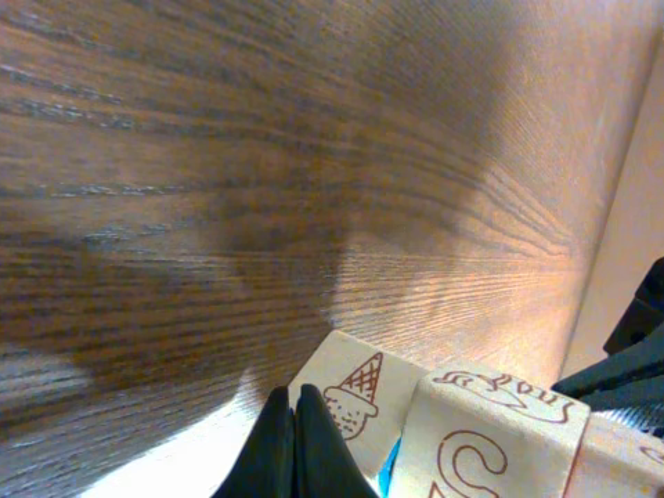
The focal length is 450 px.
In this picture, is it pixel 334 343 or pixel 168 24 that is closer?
pixel 168 24

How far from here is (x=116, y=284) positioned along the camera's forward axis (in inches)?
2.68

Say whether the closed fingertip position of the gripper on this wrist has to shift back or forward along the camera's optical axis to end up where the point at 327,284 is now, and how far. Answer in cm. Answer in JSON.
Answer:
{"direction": "forward", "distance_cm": 2.3}

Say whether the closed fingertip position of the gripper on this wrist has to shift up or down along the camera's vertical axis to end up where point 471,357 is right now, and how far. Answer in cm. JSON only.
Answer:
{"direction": "down", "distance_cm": 2.8}

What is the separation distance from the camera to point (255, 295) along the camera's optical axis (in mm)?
96

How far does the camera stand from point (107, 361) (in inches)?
2.75

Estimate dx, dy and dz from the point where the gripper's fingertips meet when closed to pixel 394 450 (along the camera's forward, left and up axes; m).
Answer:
(0.004, -0.022, -0.010)

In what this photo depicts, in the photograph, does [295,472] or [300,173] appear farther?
[300,173]

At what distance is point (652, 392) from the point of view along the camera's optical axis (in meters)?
0.120

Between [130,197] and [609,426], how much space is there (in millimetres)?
101

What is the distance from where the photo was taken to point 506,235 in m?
0.262

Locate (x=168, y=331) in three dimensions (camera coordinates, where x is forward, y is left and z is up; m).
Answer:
(0.079, 0.029, -0.015)

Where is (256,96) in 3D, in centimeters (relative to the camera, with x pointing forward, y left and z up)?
(8.3, 1.4, 2.8)

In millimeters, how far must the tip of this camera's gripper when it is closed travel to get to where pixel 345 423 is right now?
16

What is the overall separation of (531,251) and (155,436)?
308 millimetres

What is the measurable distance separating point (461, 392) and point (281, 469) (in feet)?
0.157

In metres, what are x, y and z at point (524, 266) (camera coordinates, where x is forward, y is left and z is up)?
(0.323, -0.134, -0.012)

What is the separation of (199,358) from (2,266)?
41 millimetres

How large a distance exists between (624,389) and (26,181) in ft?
0.462

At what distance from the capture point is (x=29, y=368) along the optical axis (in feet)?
0.196

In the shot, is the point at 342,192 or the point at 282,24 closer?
the point at 282,24

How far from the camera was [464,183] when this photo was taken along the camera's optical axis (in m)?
0.184

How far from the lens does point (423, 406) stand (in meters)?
0.097

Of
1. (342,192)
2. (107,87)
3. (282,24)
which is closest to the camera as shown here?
(107,87)

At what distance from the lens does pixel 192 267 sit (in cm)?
8.0

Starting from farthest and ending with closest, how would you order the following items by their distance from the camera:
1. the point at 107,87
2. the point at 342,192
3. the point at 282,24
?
1. the point at 342,192
2. the point at 282,24
3. the point at 107,87

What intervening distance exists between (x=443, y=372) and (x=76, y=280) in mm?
78
